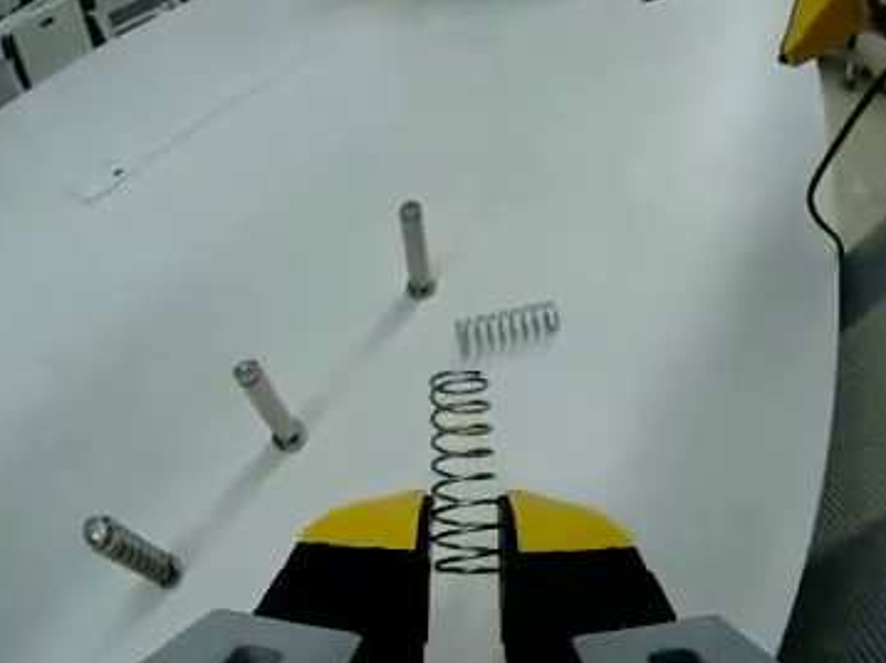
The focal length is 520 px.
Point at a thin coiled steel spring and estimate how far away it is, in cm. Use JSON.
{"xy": [461, 466], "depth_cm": 21.9}
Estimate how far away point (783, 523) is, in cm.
18.4
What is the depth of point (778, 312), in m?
0.272
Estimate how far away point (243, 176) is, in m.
0.392
